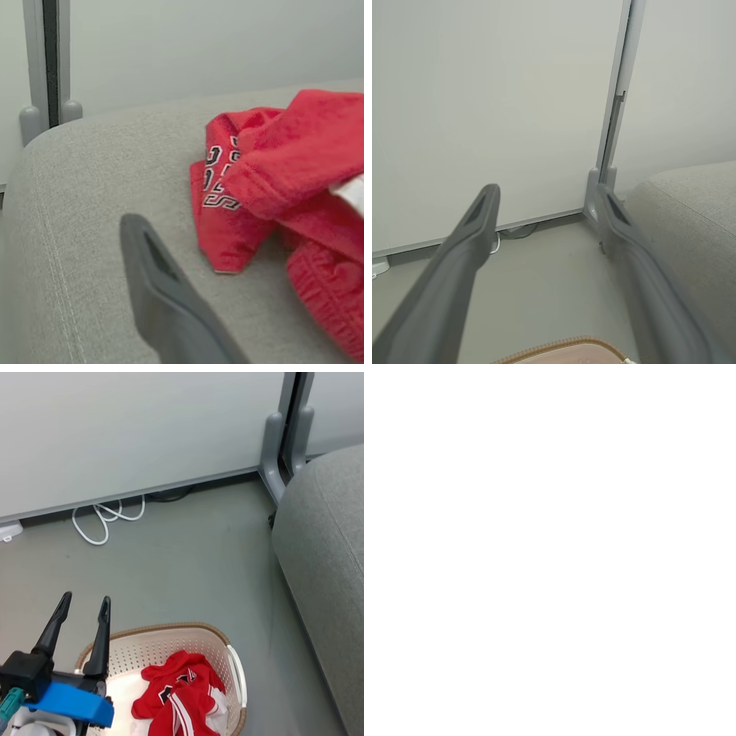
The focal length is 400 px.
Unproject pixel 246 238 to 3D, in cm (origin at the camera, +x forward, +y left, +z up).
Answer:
(25.4, -3.6, -3.3)

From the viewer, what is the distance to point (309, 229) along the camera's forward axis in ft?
0.725

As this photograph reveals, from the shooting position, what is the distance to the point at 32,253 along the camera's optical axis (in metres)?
0.300

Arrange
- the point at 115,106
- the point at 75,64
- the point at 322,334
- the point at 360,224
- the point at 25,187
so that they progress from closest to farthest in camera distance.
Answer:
the point at 360,224, the point at 322,334, the point at 25,187, the point at 75,64, the point at 115,106

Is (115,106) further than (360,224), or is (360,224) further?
(115,106)

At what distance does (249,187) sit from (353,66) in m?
0.867

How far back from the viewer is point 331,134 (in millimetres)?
232

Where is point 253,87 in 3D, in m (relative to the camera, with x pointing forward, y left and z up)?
(0.905, -0.134, 0.191)

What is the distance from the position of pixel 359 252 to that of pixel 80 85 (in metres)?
0.608

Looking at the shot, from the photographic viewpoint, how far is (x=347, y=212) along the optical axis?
214 millimetres

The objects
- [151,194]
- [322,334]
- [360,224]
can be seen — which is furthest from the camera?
[151,194]

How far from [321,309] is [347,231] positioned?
3.8 cm

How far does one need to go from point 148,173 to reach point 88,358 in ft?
0.541

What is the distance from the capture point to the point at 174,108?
46.8 cm

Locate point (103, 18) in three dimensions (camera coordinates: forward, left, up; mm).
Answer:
(669, 126, 273)

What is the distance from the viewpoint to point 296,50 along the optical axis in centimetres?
90.0

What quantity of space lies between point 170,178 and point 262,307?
0.130 meters

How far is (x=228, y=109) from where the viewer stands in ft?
1.504

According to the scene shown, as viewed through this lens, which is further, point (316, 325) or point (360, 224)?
point (316, 325)

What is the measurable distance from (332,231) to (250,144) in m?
0.079

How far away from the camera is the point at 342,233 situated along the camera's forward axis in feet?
0.692

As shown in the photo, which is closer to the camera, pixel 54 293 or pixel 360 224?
pixel 360 224

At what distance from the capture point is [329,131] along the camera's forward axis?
23.5 centimetres
